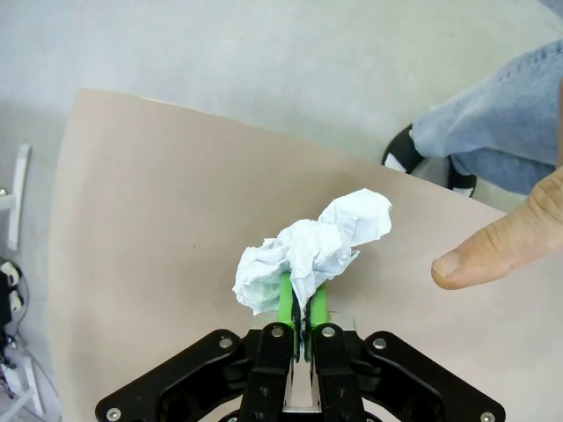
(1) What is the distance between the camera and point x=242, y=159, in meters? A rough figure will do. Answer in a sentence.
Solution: The distance from the camera to point x=242, y=159 is 0.16 meters.
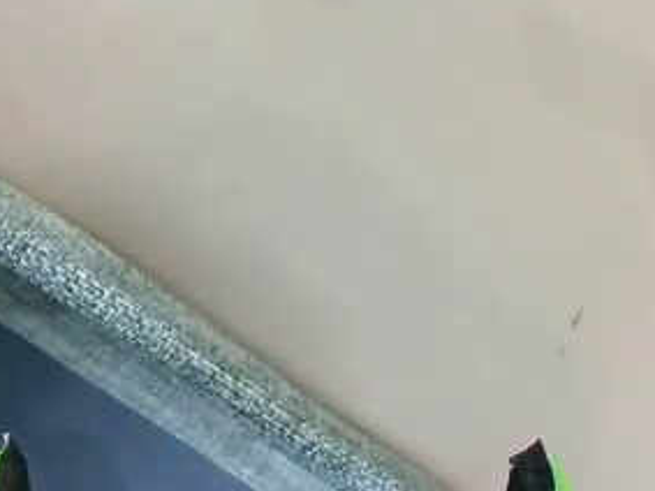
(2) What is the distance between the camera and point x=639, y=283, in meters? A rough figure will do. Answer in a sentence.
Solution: The distance from the camera to point x=639, y=283 is 0.31 meters.
